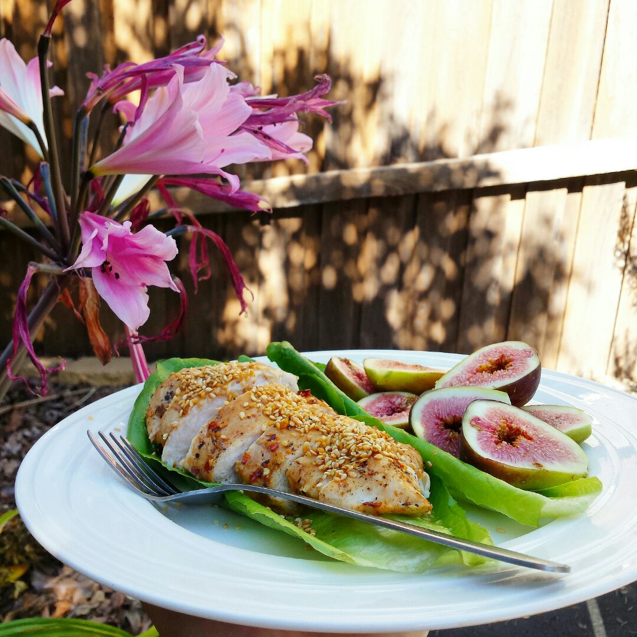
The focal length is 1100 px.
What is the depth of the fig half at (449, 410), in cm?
52.6
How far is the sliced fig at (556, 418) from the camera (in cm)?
52.2
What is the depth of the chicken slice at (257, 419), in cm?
48.8
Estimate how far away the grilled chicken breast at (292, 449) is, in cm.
47.7
